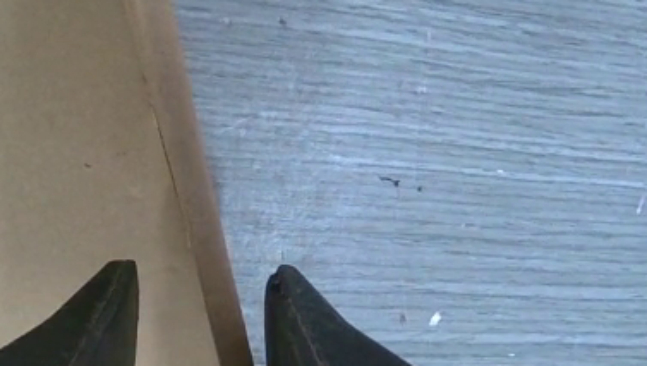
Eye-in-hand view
- How far from the camera would you say the surface at (167, 310) is?
[A] 17.6 cm [B] 12.4 cm [C] 8.7 cm [D] 6.1 cm
- [A]
- Please report the distance between the lens and the surface at (479, 43).
[A] 18.5 cm [B] 67.6 cm [C] 43.9 cm [D] 28.5 cm
- [A]
- Straight-line distance, the surface at (479, 43) to the surface at (635, 296)?
[A] 13.3 cm [B] 3.8 cm [C] 5.8 cm [D] 8.8 cm
- [D]
